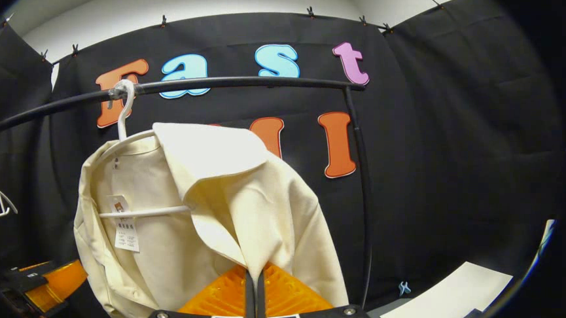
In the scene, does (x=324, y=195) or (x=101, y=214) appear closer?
(x=101, y=214)

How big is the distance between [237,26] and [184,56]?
1.073 ft

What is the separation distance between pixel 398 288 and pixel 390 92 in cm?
147.6

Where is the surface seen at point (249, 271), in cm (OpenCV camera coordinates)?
(-1.9, 8.2, 11.5)

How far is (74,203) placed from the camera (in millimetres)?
593

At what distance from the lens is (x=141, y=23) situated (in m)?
0.721

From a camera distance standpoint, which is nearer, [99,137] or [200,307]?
[200,307]

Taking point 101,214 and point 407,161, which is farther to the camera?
point 407,161

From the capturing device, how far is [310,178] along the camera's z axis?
2.871 feet

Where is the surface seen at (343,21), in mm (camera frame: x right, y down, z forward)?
(419, -943, 988)

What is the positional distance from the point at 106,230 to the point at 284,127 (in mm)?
740

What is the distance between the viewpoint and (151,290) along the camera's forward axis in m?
0.202

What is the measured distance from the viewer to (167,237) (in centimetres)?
20.5

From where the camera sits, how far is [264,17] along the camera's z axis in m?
0.875

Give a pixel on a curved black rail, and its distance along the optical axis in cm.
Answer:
[235,83], 29.4 cm

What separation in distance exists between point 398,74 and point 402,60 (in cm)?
14.9

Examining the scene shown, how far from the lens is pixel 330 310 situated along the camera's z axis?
68mm

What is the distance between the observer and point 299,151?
2.828ft
